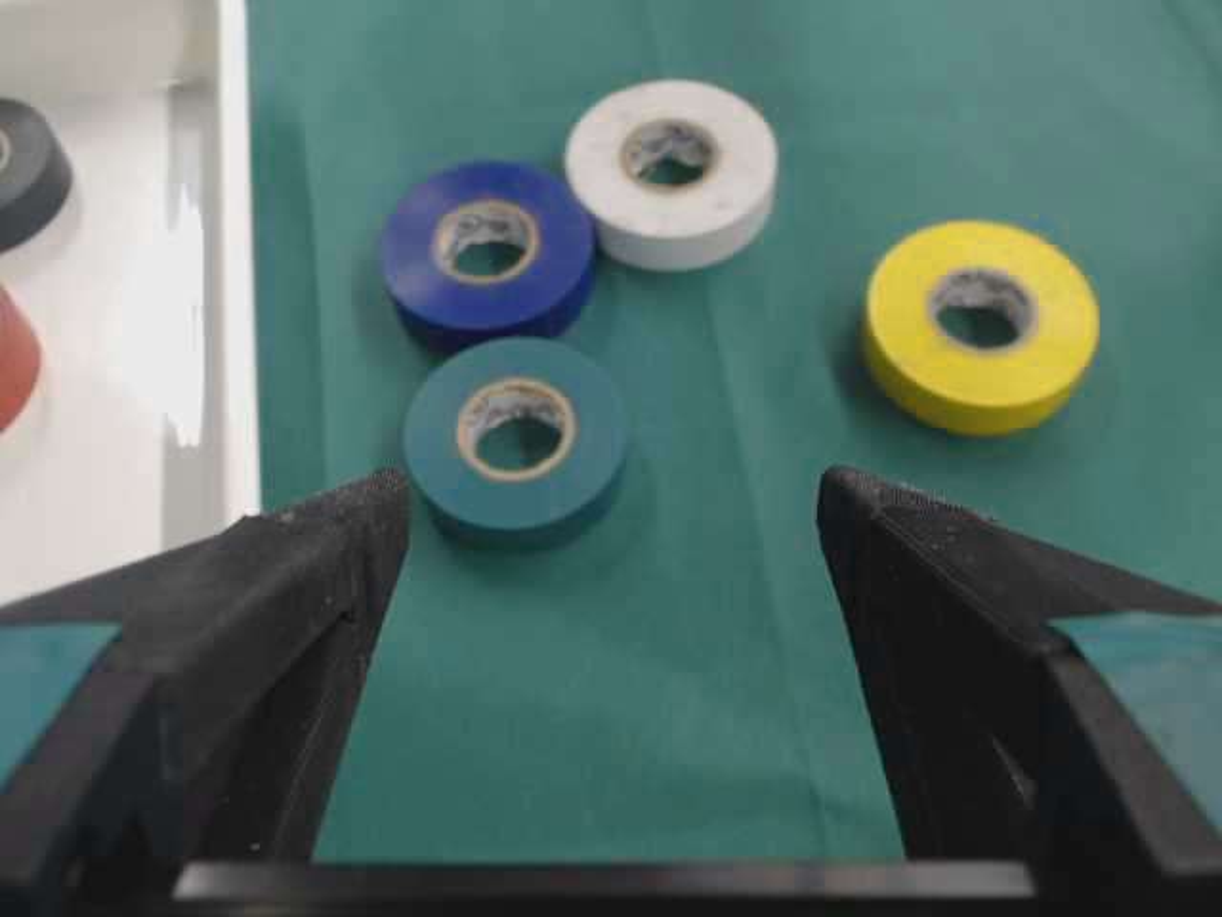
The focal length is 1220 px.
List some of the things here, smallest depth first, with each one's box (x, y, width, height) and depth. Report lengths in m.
- yellow tape roll: [865, 222, 233, 214]; 0.385 m
- blue tape roll: [405, 338, 221, 210]; 0.393 m
- white tray: [0, 0, 260, 604]; 0.406 m
- blue tape roll: [382, 162, 214, 190]; 0.431 m
- white tape roll: [565, 80, 214, 191]; 0.458 m

